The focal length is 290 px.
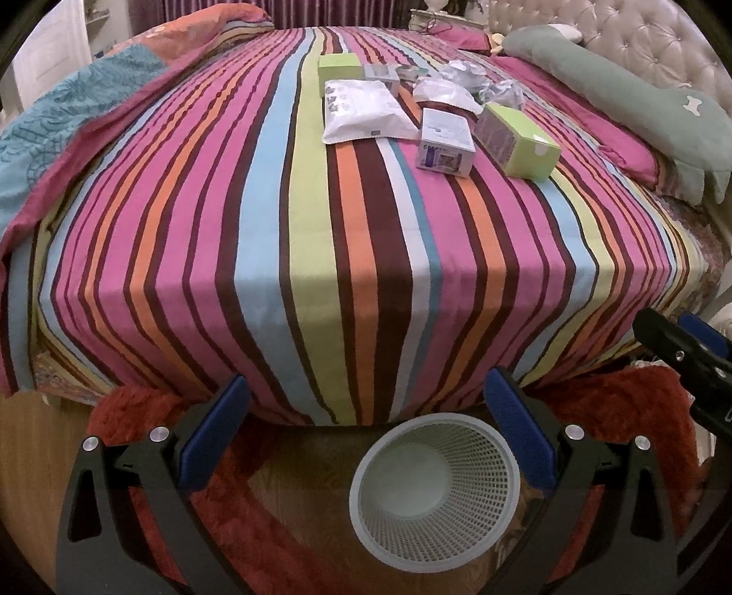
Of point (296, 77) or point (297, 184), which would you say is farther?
point (296, 77)

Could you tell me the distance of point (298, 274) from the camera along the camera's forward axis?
18.0 cm

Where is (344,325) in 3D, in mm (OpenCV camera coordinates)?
(-15, 20, 201)

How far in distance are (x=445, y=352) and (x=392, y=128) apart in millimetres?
218

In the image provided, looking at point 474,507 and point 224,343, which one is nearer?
point 224,343

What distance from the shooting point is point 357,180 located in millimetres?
212

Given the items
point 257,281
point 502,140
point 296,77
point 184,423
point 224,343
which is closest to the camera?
point 184,423

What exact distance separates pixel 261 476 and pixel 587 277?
642 mm

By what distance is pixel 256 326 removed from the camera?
191 mm

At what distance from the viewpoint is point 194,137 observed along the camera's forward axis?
0.835 ft

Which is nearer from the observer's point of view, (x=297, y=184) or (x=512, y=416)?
(x=512, y=416)

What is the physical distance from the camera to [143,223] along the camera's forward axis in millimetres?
188

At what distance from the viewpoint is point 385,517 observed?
441mm

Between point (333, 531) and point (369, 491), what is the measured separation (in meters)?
0.119

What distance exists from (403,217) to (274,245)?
0.093 meters

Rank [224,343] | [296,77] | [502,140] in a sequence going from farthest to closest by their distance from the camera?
[296,77], [502,140], [224,343]

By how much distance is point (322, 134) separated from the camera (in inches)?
9.84

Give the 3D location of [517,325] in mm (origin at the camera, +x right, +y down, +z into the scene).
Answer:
(135, 25, 230)

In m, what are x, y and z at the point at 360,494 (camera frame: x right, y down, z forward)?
(-0.008, 0.262, 0.316)

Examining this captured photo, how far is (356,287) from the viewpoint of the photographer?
7.31 inches

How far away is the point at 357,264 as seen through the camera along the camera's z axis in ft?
0.605

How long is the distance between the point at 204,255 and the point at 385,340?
150 millimetres

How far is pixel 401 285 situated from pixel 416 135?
0.164 m
